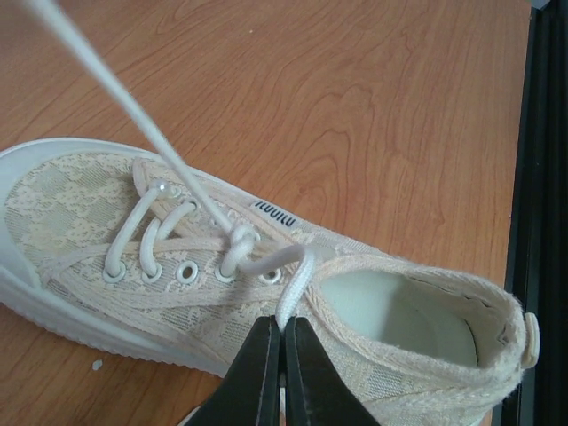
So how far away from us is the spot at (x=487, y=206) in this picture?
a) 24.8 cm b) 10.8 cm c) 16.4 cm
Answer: a
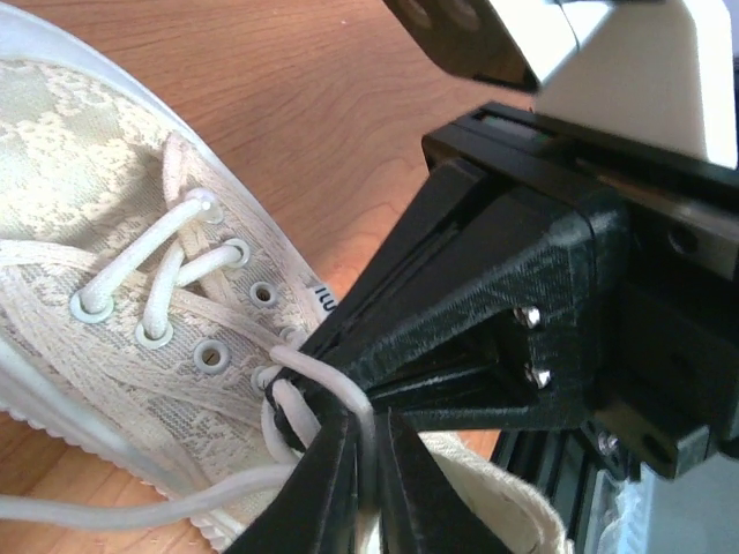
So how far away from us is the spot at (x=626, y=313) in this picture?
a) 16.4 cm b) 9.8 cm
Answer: b
